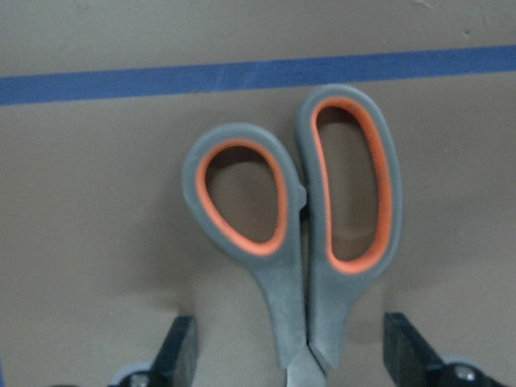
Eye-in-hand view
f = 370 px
For someone facing the lens head-on, which arm, right or left, would have to reach across their body to touch the handle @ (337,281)?
A. left
B. right
B
Does the handle come before or after the image centre in a right-to-left scan?
A. before
B. after
A
